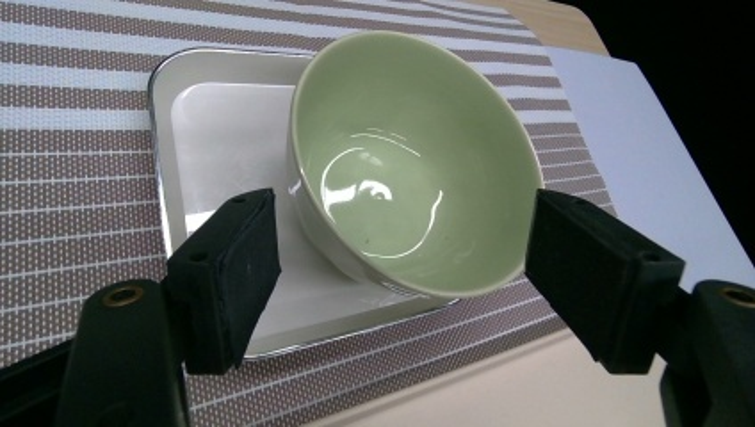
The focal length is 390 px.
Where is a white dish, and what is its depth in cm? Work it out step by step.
Position in the image: (221, 91)
Opposite edges: (178, 54), (345, 335)
Span in pixels = sqrt((345 - 178)^2 + (335 - 54)^2) = 327 px
Actual span ≈ 15.7 cm
Depth = focal length * actual span / span in pixels = 390 * 15.7 / 327 = 18.7 cm
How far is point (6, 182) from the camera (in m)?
0.152
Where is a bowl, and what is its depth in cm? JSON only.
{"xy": [415, 175], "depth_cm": 22.9}
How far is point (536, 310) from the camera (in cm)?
24.0
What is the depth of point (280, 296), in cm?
17.7
